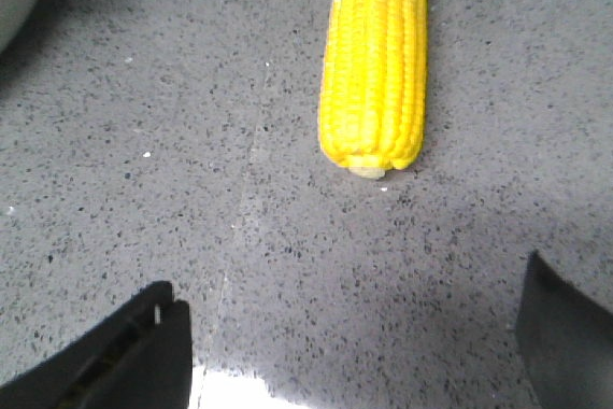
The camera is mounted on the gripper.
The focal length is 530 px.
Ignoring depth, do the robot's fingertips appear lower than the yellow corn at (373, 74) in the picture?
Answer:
Yes.
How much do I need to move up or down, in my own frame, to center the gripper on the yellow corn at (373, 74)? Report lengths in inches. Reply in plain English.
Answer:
You need 1.0 in up.
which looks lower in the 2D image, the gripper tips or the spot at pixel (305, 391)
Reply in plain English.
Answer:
The spot at pixel (305, 391) is lower in the 2D image.
